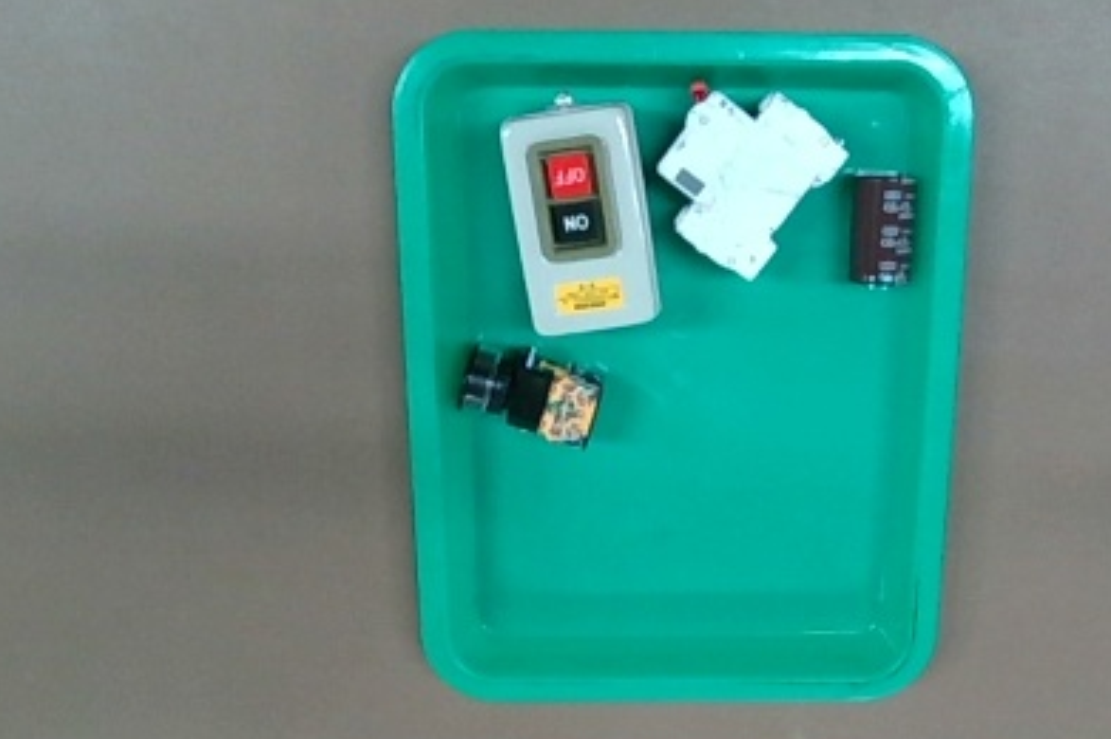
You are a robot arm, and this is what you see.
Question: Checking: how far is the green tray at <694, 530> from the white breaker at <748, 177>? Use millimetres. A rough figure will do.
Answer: 188 mm

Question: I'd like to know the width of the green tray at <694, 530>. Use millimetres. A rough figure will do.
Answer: 264 mm

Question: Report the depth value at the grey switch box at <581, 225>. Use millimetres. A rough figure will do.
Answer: 484 mm

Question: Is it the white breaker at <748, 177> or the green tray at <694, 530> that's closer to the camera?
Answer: the white breaker

